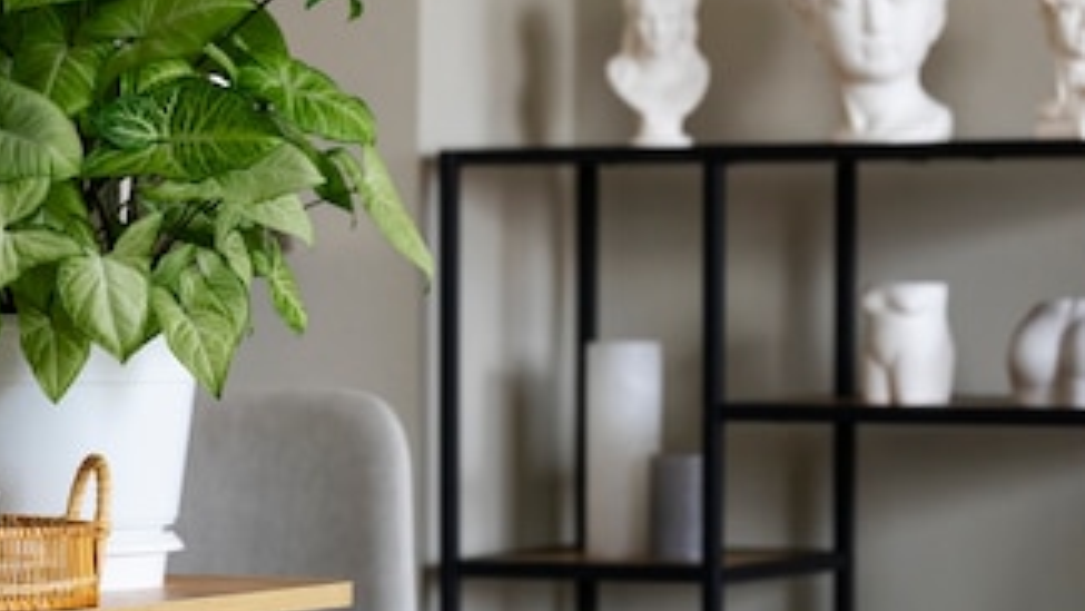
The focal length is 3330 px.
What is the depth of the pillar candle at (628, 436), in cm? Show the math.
Edges: (623, 339), (623, 559)
True size: about 25.0 cm
Apparent size = 559 - 339 = 220 px
Distance = focal length * true size / apparent size = 3330 * 25.0 / 220 = 378.4 cm
